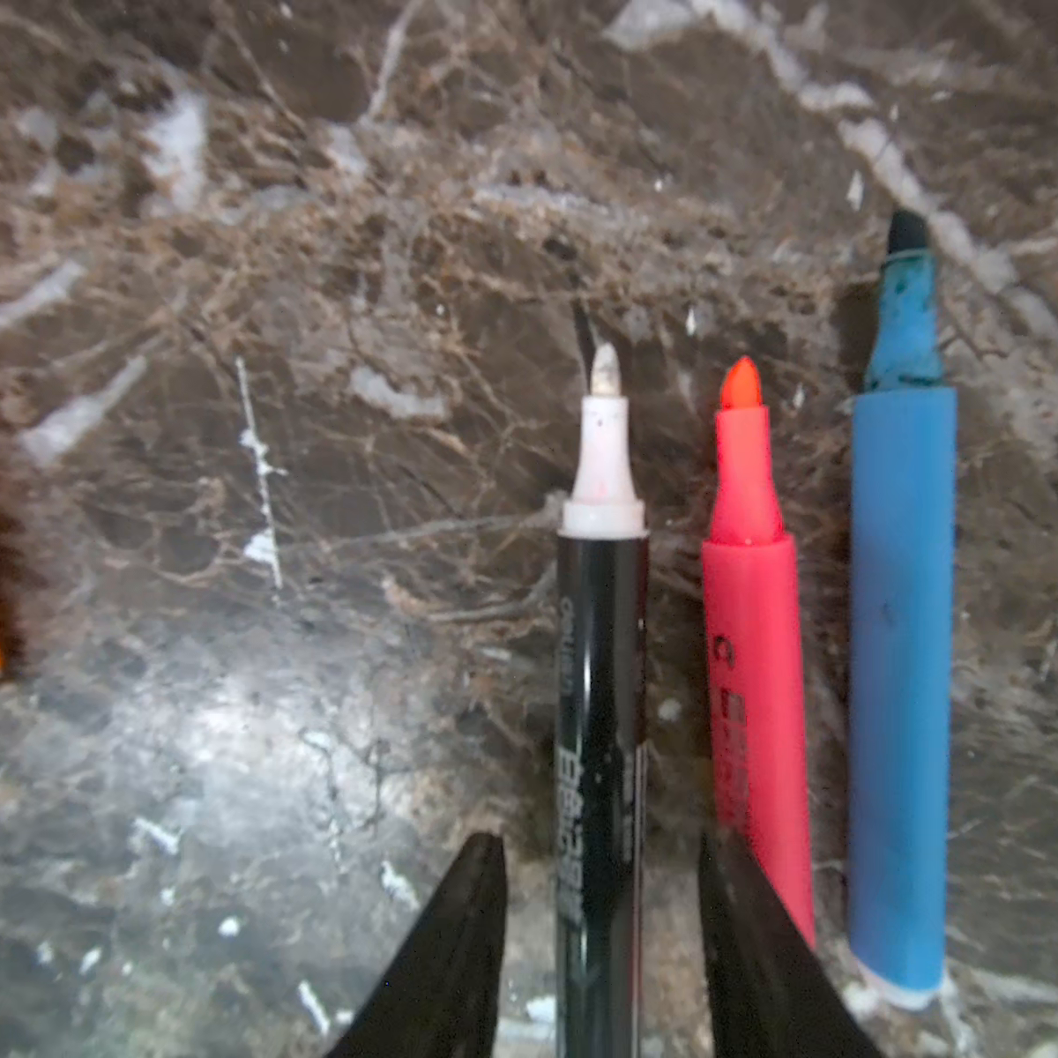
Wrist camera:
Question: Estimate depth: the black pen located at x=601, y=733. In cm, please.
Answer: 8.6 centimeters

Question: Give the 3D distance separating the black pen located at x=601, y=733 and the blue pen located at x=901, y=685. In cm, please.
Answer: 4.8 centimeters

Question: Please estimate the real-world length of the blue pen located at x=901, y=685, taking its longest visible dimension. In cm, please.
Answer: 12.2 centimeters

